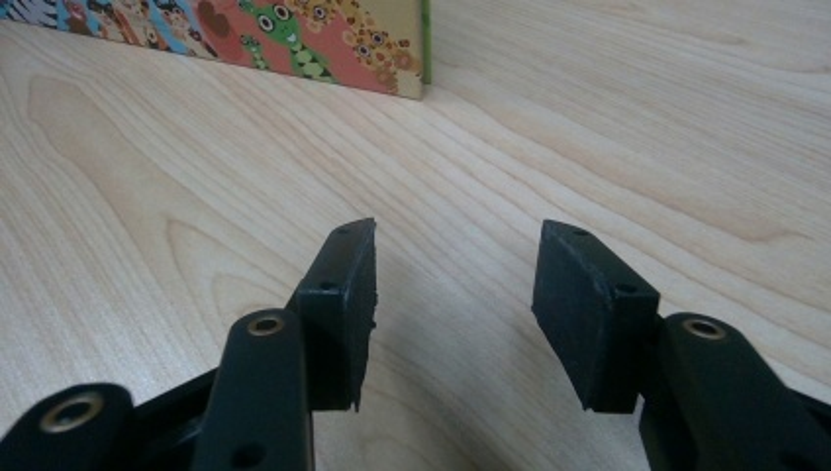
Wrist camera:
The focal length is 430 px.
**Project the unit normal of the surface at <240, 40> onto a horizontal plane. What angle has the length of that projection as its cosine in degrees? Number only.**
7

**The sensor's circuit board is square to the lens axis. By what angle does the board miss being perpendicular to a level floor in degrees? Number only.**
55

